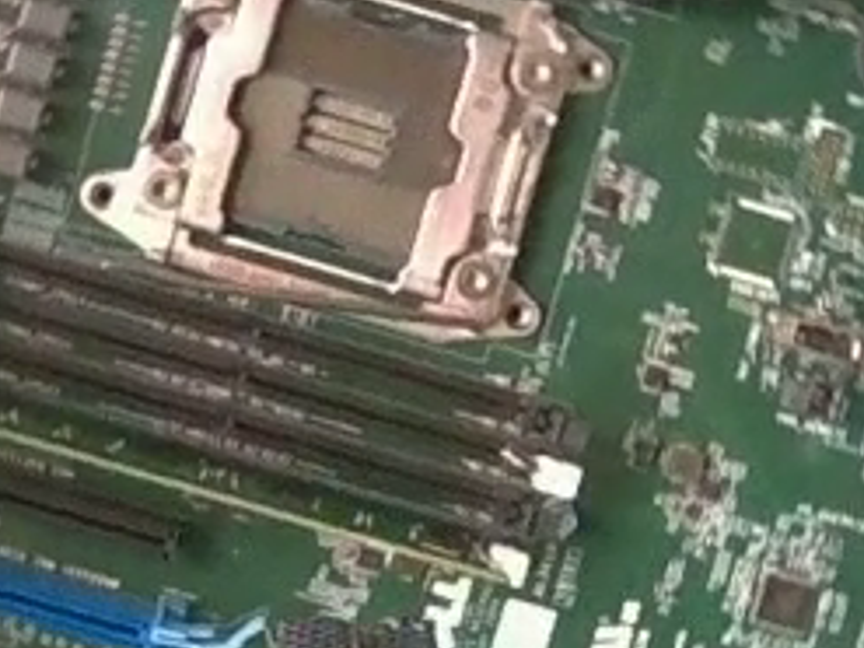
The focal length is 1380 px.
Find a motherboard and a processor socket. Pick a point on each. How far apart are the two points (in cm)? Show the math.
Motherboard: at (257, 180), depth ~ 29.8 cm
Processor socket: at (348, 124), depth ~ 29.9 cm
Difference in the image plane ~ 2.3 cm
Depth difference = 29.9 - 29.8 = 0.1 cm
Straight-line distance = sqrt(difference in the image plane**2 + depth difference**2) = sqrt(2.3**2 + 0.1**2) = 2.3 cm
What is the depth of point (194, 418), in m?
0.298
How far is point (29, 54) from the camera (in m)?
0.295
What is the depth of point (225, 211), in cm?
29.7
